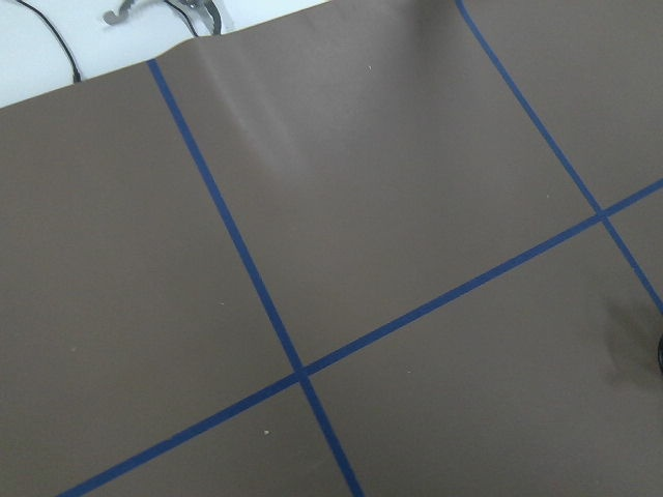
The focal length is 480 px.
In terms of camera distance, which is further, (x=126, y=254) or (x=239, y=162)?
(x=239, y=162)

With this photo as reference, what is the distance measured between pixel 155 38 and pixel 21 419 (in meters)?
0.522

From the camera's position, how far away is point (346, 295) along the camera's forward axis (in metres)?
0.512

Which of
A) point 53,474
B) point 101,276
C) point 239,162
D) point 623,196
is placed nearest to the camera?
point 53,474

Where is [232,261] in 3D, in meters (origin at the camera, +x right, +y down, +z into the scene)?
(-0.104, 0.012, 0.506)

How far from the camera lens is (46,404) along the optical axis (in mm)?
445

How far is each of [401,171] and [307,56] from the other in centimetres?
18.6

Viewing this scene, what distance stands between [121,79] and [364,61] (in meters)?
0.288

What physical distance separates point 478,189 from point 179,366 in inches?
15.09

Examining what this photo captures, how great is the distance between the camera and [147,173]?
52.2 centimetres

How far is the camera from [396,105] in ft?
1.926

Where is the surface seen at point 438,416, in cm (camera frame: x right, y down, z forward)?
(10.9, 16.9, 48.8)

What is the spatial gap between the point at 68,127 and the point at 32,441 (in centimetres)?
32.2

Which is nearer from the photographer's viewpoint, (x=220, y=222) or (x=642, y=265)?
(x=220, y=222)

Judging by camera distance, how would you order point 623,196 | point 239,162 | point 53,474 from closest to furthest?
1. point 53,474
2. point 239,162
3. point 623,196

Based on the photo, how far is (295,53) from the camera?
0.590m

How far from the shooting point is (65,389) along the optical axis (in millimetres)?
451

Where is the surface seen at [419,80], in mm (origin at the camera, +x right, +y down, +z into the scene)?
(109, -213, 601)

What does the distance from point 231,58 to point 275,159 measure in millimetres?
142

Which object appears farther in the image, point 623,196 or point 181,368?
point 623,196

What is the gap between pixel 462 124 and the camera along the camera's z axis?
1.939ft

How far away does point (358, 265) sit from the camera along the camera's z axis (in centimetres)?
52.3

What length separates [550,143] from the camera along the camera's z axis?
599 millimetres
